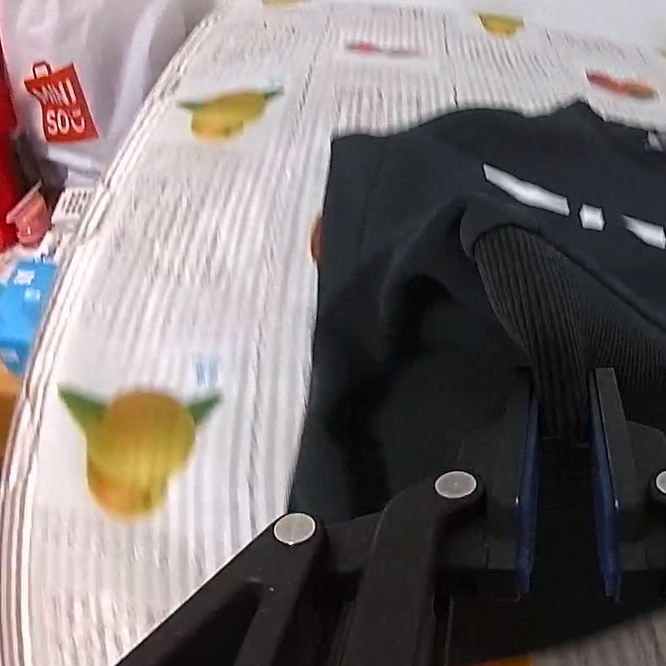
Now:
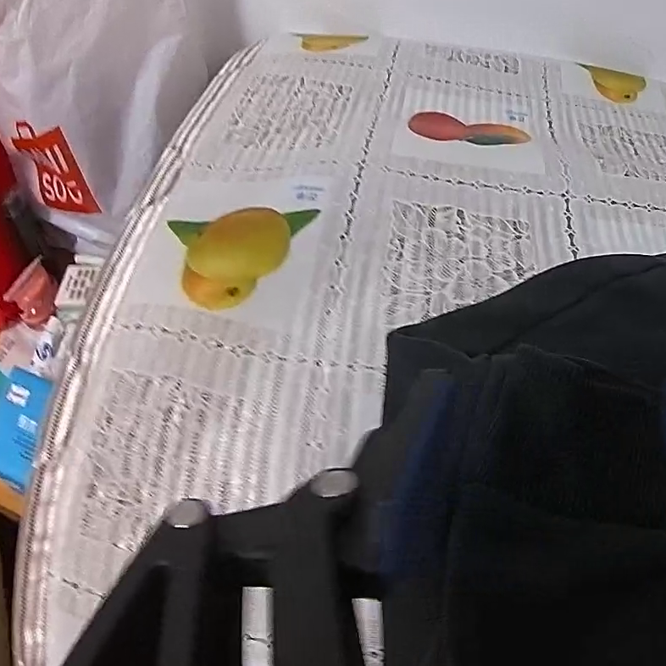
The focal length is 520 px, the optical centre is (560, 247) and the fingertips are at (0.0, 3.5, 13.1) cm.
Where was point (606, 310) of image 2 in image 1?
[476, 138]
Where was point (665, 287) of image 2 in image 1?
[519, 126]
